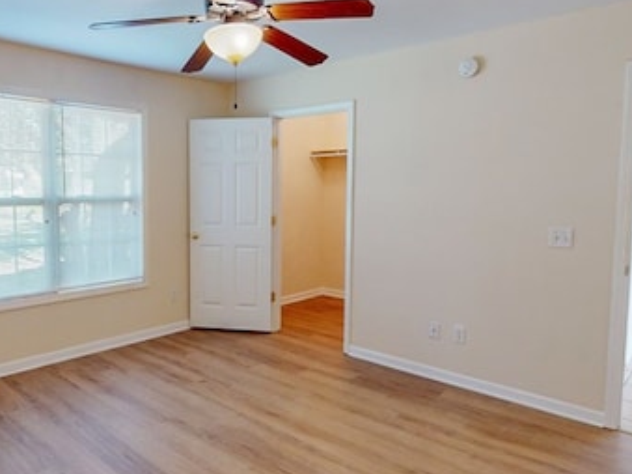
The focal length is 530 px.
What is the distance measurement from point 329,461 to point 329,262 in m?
4.00

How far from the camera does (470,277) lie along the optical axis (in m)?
3.69

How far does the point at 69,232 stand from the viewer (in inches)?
154

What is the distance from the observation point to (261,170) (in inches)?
185

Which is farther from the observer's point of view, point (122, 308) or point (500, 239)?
point (122, 308)

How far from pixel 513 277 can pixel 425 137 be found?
43.4 inches

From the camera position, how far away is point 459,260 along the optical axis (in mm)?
3734

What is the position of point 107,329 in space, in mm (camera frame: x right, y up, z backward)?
(-1749, -768, -4208)

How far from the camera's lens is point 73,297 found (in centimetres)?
393

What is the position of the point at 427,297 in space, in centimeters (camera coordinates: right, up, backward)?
(77, -43, -390)

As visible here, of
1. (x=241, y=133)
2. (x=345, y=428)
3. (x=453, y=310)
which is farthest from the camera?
(x=241, y=133)

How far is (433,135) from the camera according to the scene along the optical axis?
3776 mm

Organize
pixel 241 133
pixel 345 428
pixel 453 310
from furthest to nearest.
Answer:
1. pixel 241 133
2. pixel 453 310
3. pixel 345 428

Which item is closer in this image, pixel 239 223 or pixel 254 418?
pixel 254 418

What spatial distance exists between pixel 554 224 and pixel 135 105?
127 inches

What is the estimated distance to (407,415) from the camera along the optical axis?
3256mm

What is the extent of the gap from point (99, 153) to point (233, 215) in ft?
4.27

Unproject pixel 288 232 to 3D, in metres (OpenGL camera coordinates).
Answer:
(-0.35, 0.06, -6.09)

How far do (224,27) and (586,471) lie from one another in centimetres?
267

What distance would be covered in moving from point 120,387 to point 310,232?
3.38 metres

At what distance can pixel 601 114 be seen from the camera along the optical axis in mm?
3143

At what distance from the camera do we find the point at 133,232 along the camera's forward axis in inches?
173

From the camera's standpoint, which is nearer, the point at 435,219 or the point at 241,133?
the point at 435,219
